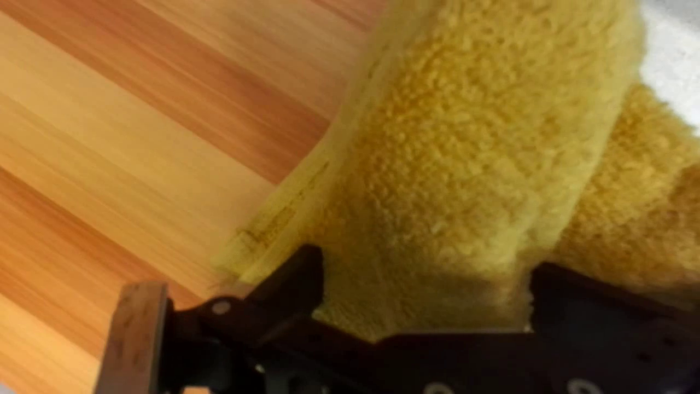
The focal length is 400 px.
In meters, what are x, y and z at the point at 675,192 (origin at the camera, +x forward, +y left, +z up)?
(0.111, -0.090, 0.001)

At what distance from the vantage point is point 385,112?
116mm

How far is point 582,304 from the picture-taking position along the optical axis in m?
0.11

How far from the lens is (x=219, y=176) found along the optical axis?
14.9cm

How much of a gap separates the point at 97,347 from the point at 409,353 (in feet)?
0.54

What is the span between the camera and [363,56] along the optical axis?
126mm

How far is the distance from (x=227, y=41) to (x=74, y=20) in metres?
0.06

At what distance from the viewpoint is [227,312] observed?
0.10m

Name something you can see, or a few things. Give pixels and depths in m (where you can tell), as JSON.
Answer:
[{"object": "fuzzy yellow cloth", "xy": [465, 142]}, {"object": "wooden countertop", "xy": [137, 137], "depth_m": 0.153}]

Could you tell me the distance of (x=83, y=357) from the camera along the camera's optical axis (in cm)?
18.4

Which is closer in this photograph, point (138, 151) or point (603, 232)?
point (603, 232)

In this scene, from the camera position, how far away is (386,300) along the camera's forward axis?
12.9 cm

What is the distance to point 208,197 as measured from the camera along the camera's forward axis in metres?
0.15

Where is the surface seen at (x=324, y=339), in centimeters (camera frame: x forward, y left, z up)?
(8.6, 0.5, -3.0)

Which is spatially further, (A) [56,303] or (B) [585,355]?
(A) [56,303]

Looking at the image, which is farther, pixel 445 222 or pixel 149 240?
pixel 149 240

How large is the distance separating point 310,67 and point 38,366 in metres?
0.19

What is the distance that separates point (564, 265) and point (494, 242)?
27mm
